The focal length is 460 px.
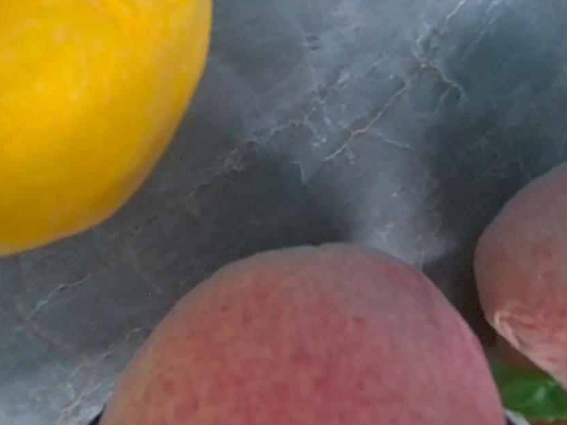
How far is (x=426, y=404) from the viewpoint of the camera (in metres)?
0.07

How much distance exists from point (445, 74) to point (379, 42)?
0.067 feet

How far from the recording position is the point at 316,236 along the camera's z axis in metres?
0.12

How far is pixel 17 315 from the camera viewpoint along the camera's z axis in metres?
0.11

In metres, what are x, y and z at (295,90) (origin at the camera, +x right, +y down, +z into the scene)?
(0.003, -0.028, 0.112)

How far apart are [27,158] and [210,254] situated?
0.07 m

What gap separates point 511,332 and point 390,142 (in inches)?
2.02

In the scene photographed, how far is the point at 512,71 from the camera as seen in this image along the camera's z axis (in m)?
0.12

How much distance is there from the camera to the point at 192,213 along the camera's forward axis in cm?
11.4

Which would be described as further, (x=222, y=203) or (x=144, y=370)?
(x=222, y=203)

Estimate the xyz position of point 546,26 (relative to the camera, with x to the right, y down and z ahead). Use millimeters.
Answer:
(73, -49, 122)

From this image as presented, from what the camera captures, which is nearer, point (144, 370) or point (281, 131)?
point (144, 370)

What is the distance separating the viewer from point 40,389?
0.382ft

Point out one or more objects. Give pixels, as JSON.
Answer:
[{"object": "pink peach", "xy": [298, 397]}]

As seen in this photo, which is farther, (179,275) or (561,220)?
(179,275)

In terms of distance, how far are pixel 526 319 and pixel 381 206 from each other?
42 millimetres

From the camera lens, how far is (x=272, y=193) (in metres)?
0.12

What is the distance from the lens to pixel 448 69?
11.9 centimetres
